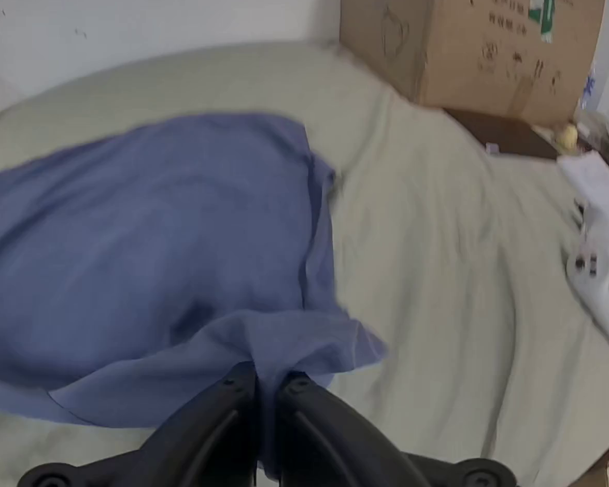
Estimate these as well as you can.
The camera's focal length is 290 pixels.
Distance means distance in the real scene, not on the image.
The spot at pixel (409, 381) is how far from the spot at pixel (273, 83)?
Looks like 56.6 centimetres.
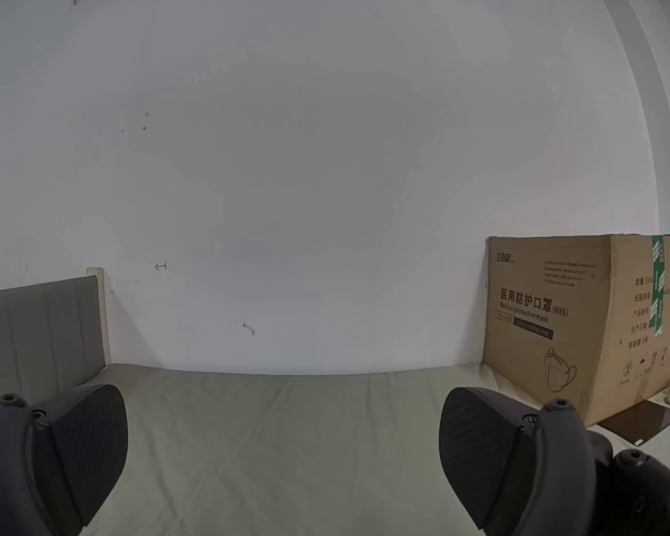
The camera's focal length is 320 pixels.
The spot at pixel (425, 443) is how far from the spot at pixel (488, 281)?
Looks like 74.6 centimetres.
